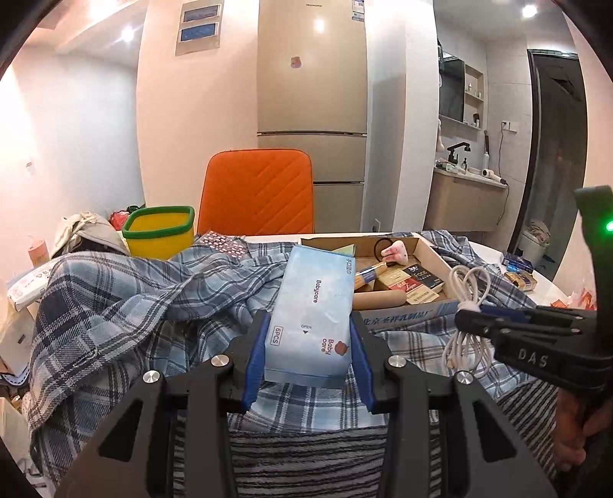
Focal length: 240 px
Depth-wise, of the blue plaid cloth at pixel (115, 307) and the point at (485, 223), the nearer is the blue plaid cloth at pixel (115, 307).
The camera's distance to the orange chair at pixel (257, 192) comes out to 67.9 cm.
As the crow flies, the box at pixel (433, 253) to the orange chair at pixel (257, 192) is 51.5 cm.
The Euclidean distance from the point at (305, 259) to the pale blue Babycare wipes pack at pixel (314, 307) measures 3.2 cm.
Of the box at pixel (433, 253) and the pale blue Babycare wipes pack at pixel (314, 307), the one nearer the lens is the pale blue Babycare wipes pack.
